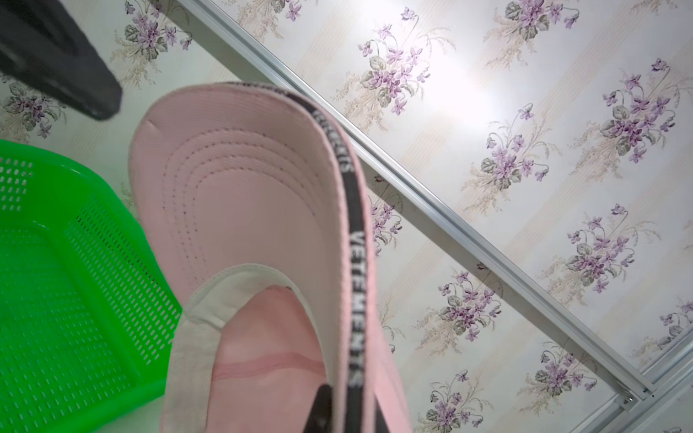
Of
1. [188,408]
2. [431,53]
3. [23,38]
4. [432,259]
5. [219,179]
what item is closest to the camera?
[23,38]

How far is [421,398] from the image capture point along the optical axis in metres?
0.579

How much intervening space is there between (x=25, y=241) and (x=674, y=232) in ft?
3.221

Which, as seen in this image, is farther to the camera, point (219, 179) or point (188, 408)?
point (188, 408)

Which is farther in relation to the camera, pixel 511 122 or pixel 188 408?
pixel 511 122

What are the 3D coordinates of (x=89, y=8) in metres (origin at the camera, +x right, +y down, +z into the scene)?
(-0.404, -0.304, 0.482)

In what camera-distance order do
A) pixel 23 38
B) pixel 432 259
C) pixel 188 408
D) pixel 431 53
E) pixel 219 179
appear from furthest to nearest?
1. pixel 432 259
2. pixel 431 53
3. pixel 188 408
4. pixel 219 179
5. pixel 23 38

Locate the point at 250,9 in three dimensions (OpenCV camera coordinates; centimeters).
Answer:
(-14.9, -29.8, 48.2)

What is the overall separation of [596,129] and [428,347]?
438 mm

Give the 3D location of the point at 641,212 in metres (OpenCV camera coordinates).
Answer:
(0.490, -0.005, 0.522)

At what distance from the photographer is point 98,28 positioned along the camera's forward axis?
1.597ft

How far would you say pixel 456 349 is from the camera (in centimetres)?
56.6

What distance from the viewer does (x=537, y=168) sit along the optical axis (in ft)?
1.694

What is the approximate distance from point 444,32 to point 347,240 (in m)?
0.521

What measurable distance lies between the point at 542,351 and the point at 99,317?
0.707m

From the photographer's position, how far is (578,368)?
1.853 ft

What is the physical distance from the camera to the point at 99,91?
7.5 cm

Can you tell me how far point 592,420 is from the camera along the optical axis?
571 millimetres

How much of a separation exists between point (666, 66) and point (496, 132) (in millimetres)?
263

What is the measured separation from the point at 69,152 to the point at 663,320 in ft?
3.473

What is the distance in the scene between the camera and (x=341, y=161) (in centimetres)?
7.8

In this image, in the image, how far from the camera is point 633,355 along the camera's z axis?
0.556 metres

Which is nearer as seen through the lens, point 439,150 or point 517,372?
point 439,150
